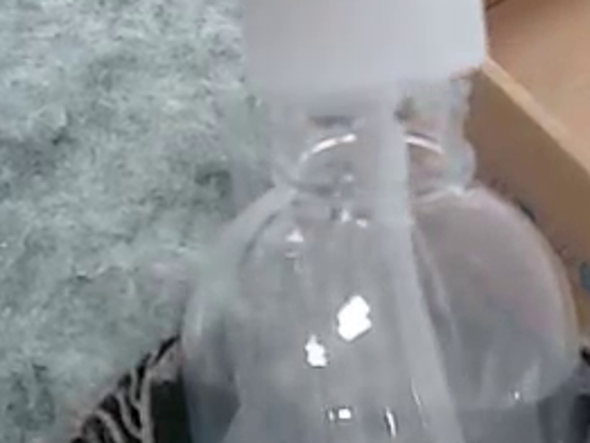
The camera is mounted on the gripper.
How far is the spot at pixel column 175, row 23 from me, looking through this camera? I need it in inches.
Looks like 11.5 inches.
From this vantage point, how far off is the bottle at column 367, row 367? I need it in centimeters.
It's roughly 11.0 centimeters from the lens.
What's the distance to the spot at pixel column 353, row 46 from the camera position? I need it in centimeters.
Depth: 9.6 centimeters.
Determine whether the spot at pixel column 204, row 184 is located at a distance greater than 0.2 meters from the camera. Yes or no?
yes
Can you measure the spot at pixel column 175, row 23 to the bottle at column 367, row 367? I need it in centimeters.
Approximately 20.1 centimeters.
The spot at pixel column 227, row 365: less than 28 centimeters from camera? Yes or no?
yes
